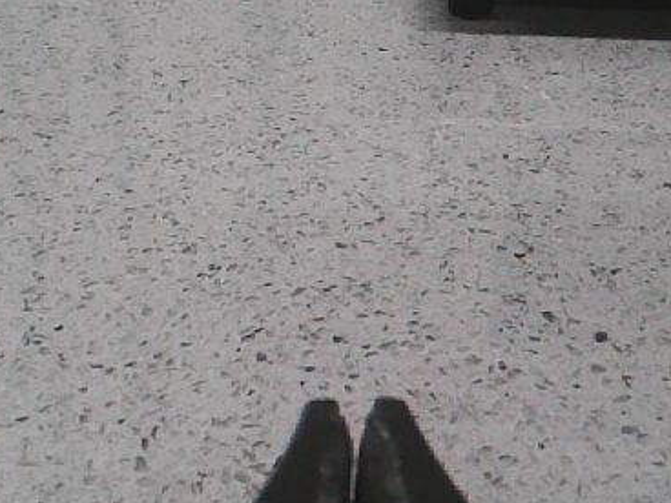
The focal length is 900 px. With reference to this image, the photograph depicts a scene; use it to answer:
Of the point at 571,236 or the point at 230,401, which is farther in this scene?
the point at 571,236

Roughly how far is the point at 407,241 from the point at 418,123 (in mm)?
61

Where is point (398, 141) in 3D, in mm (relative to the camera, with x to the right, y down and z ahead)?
(19, -33, 268)

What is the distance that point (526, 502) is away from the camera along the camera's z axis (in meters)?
0.168

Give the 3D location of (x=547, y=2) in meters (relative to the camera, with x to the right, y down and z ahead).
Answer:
(0.083, -0.097, 0.347)

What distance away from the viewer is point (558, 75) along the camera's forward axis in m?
0.298

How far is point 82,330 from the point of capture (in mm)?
207

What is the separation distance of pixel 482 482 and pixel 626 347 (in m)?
0.050

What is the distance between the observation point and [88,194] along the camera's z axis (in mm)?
250

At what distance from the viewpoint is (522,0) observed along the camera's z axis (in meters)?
0.350

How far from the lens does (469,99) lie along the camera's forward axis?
0.942ft

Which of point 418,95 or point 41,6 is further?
point 41,6

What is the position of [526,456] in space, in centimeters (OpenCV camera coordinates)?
(3.7, 4.0, 17.6)

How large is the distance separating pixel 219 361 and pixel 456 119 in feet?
0.396

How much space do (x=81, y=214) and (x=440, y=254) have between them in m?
0.097

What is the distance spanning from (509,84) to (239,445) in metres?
0.166

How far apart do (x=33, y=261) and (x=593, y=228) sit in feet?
0.466

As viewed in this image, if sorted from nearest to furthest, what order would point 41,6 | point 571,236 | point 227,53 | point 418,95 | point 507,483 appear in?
1. point 507,483
2. point 571,236
3. point 418,95
4. point 227,53
5. point 41,6

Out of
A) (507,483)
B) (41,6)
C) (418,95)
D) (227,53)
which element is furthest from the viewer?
(41,6)

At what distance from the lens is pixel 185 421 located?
0.185 metres

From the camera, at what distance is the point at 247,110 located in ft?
0.940

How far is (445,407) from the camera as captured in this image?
0.611ft

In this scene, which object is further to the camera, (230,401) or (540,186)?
(540,186)
